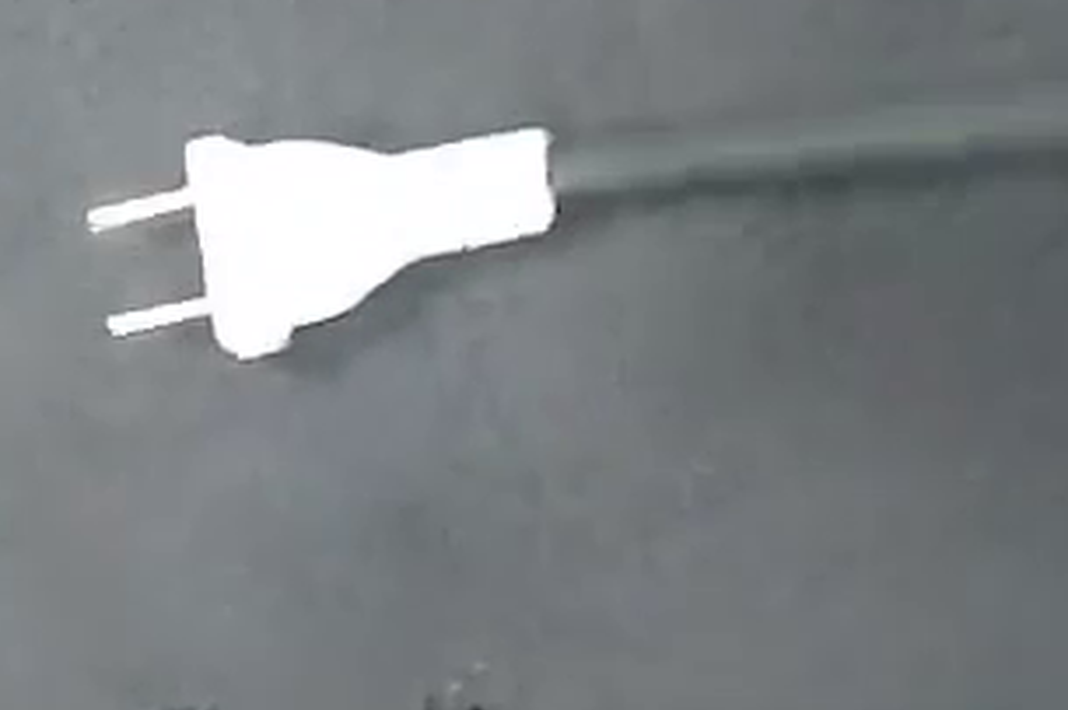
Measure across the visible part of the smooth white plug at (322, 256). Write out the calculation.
Real size ≈ 2.0 cm
Opposite edges: (320, 142), (324, 320)
Apparent size = √((324 − 320)² + (320 − 142)²) = 178 px
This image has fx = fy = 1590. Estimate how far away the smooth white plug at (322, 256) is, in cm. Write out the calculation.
Distance from the camera = focal length × real size ÷ apparent size = 1590 × 2.0 ÷ 178 = 17.9 cm
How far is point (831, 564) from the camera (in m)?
0.165
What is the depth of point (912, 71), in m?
0.158
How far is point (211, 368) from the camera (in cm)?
18.9
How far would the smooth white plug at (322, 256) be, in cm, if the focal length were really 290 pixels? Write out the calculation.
Distance from the camera = focal length × real size ÷ apparent size = 290 × 2.0 ÷ 178 = 3.3 cm
